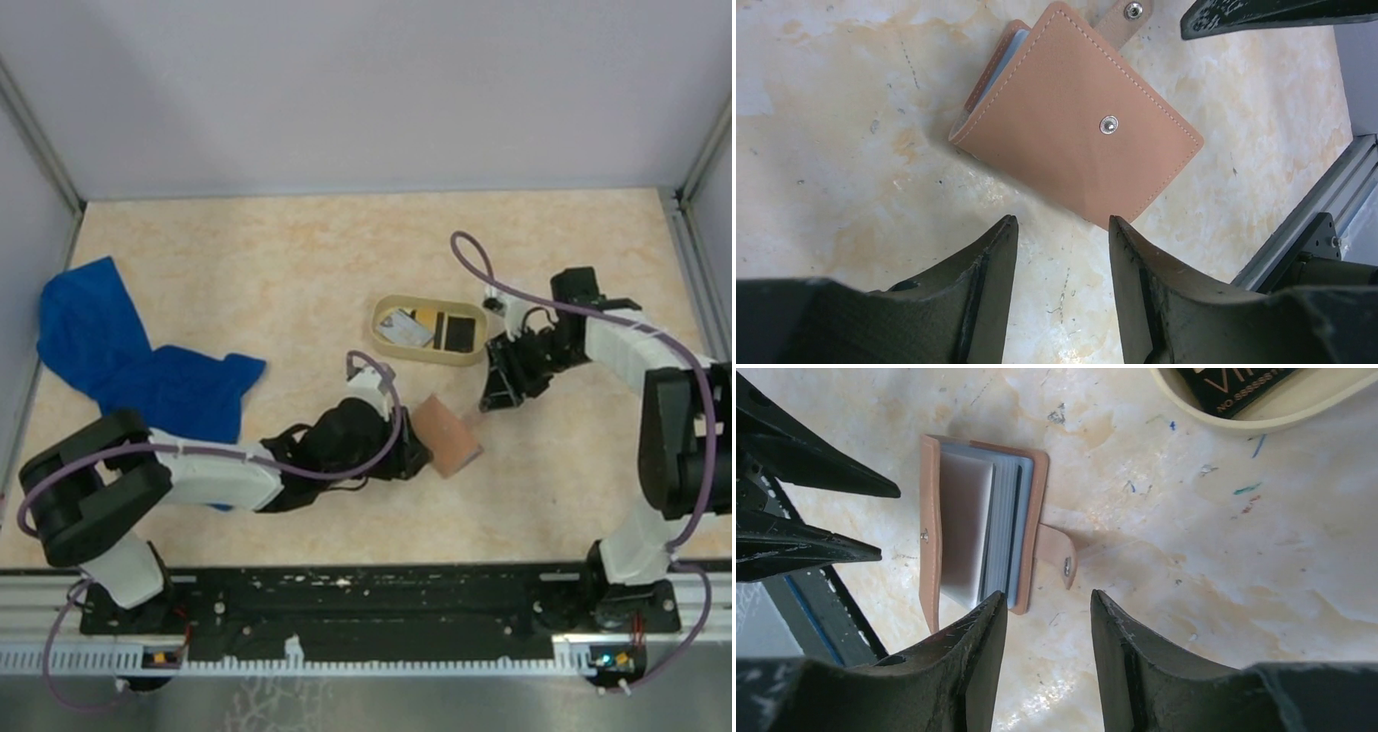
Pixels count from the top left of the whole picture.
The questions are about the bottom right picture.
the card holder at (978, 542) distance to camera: 0.191 metres.
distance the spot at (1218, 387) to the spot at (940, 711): 0.149 metres.
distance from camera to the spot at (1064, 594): 0.202 metres.
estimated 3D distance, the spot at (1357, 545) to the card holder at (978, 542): 0.178 metres.
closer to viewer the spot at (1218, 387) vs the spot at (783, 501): The spot at (1218, 387).
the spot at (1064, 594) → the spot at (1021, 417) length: 0.108 metres.
